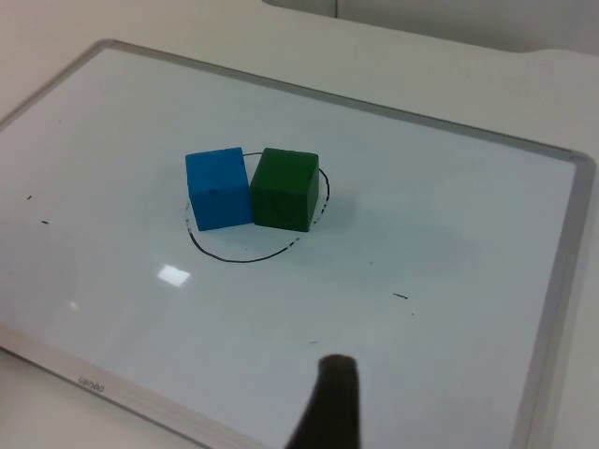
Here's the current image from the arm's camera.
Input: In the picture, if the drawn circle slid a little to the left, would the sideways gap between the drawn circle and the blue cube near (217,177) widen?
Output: No
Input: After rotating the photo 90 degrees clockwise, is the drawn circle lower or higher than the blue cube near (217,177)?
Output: Lower
